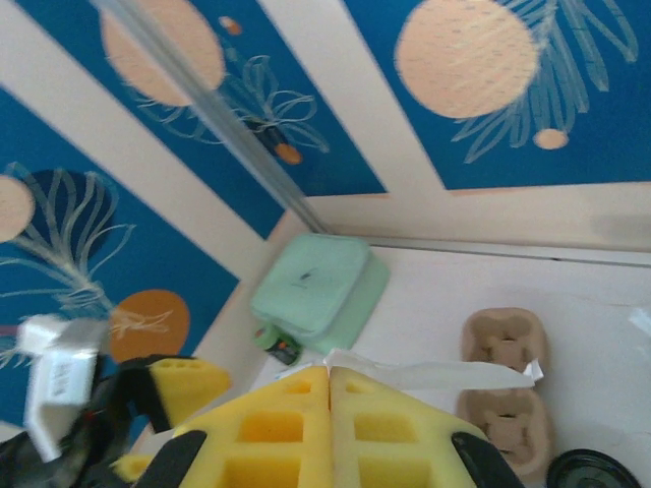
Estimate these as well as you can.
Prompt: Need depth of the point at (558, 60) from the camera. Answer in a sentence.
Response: Its depth is about 43.8 centimetres.

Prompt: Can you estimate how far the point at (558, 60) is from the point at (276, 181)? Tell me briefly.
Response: Roughly 62.3 centimetres in a straight line.

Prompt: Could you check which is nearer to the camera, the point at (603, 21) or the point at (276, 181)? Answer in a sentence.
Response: It looks like the point at (603, 21) is nearer.

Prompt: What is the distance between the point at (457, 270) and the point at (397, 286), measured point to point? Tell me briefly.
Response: Just about 12.3 centimetres.

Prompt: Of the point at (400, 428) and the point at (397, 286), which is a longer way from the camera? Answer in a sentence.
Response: That's the point at (397, 286).

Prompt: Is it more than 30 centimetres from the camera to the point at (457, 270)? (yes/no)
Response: yes

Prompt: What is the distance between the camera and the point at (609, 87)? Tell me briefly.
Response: 43.7 centimetres, roughly.

